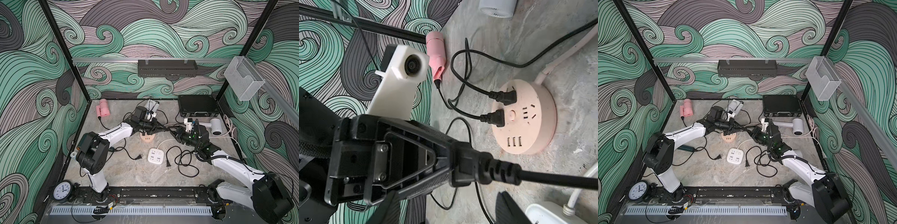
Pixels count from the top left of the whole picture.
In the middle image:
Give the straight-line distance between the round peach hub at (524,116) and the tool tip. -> 20.8 cm
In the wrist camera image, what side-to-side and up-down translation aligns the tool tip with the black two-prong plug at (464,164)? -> Right 1.2 cm, up 0.1 cm
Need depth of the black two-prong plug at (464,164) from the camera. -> 11.6 cm
